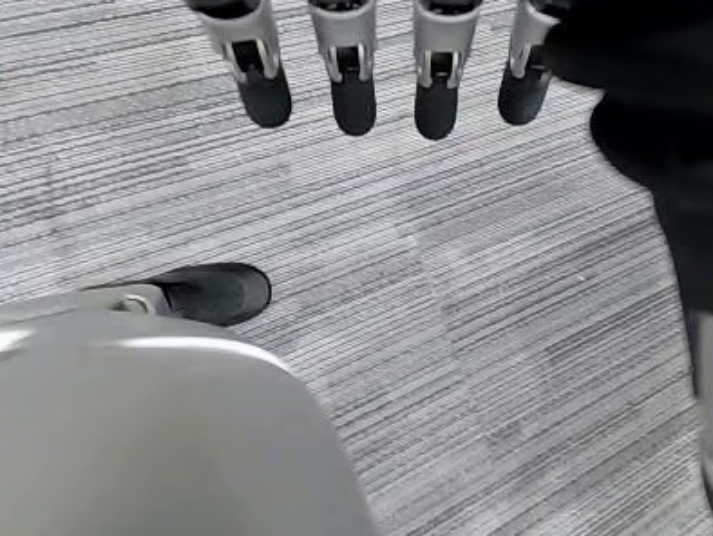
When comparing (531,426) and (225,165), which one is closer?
(225,165)

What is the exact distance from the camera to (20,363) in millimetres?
192

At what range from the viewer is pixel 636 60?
48 mm

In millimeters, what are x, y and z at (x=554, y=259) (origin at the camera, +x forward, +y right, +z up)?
(731, 266, 11)

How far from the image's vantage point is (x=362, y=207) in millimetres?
665

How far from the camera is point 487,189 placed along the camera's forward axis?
0.71 m

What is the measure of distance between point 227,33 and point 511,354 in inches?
25.13

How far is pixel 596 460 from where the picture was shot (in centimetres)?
73.7

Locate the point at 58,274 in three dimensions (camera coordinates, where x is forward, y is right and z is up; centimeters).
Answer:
(58.9, -28.1, -0.5)

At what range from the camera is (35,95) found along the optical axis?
58.6cm

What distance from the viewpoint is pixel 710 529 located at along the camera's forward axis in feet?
2.57

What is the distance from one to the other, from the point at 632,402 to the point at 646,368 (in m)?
0.05

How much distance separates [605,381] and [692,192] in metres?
0.78

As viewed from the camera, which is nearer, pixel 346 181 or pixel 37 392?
pixel 37 392

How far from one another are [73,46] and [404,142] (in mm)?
350

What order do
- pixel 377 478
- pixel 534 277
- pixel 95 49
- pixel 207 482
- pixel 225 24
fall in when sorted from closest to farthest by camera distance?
pixel 225 24 < pixel 207 482 < pixel 95 49 < pixel 377 478 < pixel 534 277

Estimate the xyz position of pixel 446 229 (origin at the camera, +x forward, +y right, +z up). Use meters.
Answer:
(0.692, 0.112, 0.049)

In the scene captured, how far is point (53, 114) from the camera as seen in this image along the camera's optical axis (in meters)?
0.59

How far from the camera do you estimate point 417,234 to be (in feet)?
2.24

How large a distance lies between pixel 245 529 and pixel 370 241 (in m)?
0.51

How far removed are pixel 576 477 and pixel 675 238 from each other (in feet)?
2.54

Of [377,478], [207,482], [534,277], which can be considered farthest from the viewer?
[534,277]

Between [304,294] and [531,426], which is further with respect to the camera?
[531,426]
